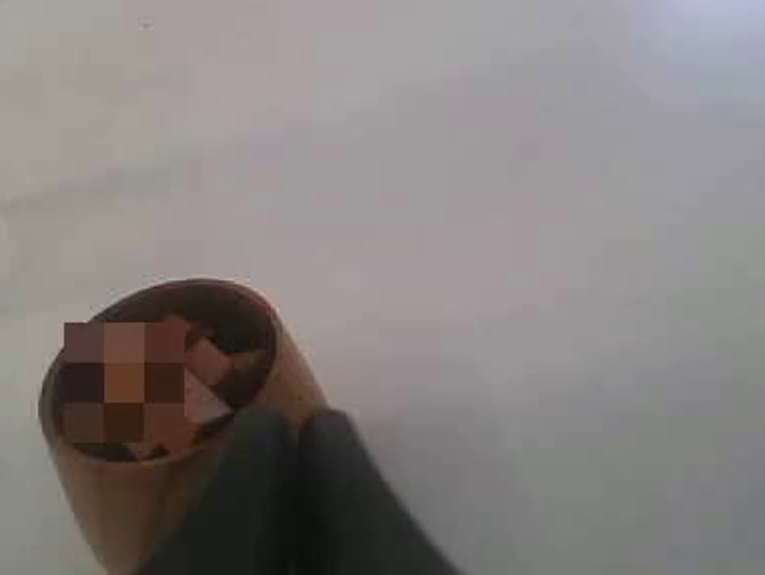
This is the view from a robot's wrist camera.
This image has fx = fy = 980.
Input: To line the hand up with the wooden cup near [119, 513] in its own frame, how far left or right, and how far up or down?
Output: 3.9 cm left, then 7.1 cm down
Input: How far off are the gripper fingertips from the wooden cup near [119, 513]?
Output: 13.0 cm
